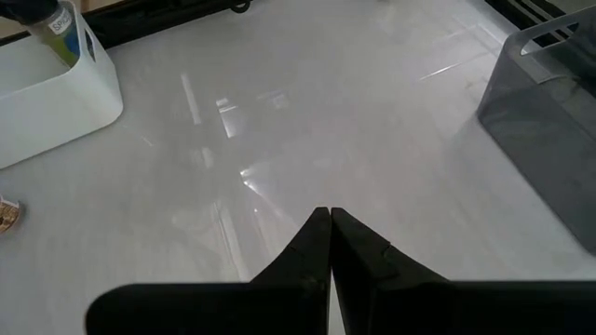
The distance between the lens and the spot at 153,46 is 16.8 in.
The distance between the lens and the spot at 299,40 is 15.8 in.
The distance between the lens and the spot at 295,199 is 11.5 in.
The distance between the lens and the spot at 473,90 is 13.0 in.
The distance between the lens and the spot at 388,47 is 14.8 in.
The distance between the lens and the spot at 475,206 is 10.6 in.
